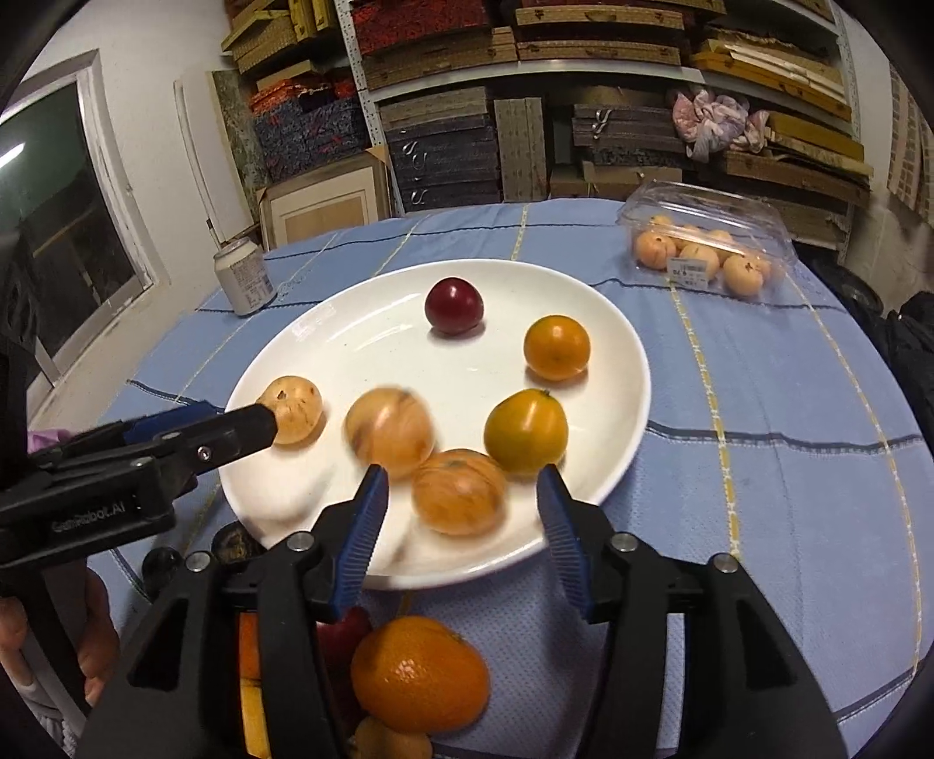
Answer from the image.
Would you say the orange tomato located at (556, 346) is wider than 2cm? yep
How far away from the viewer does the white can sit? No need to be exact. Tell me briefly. Approximately 36cm.
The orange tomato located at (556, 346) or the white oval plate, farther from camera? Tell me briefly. Looks like the white oval plate.
